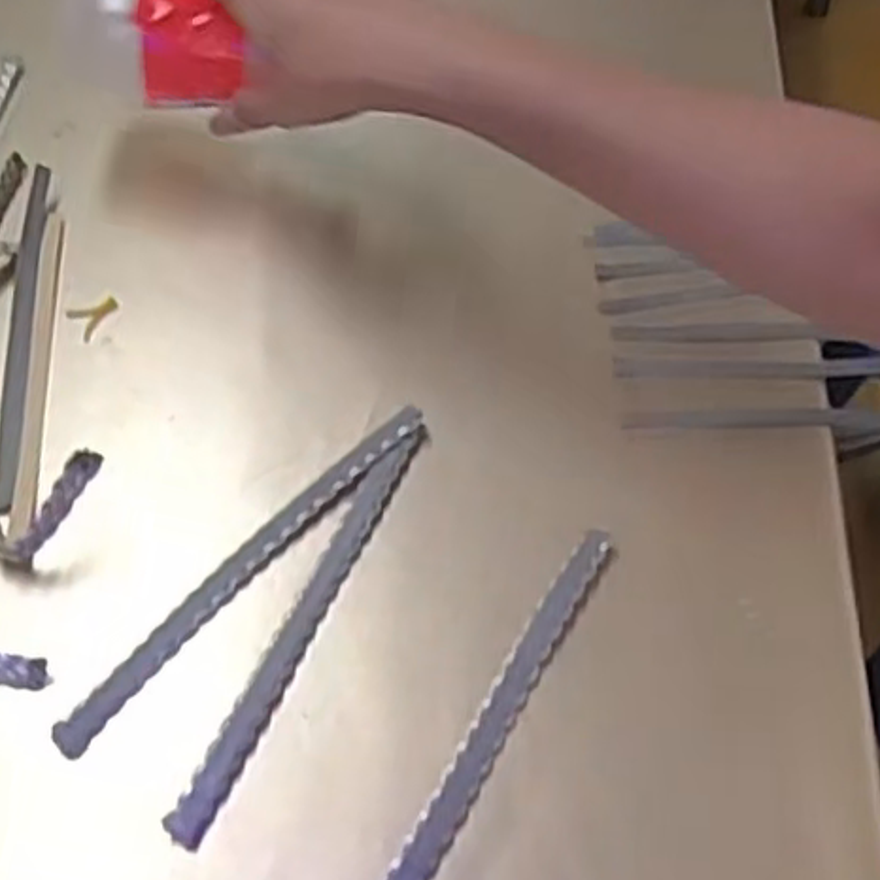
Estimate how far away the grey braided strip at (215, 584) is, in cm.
42.6
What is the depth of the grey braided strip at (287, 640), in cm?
41.5
